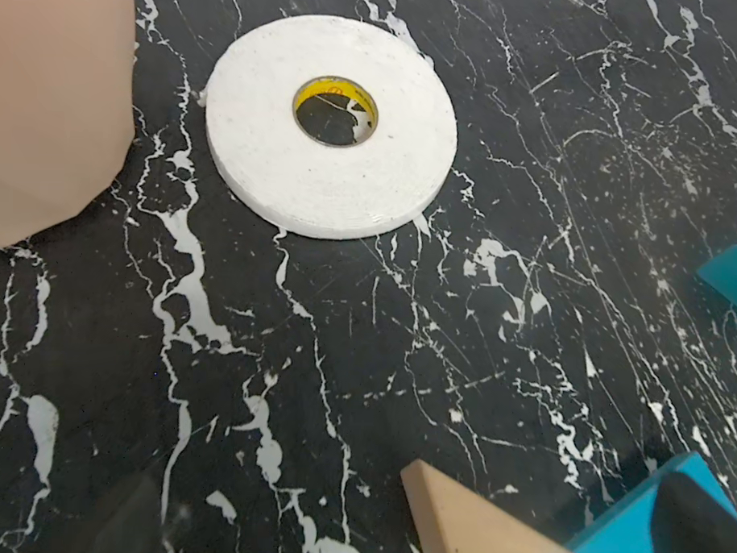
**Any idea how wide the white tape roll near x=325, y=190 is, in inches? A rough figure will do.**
Somewhere near 5 inches.

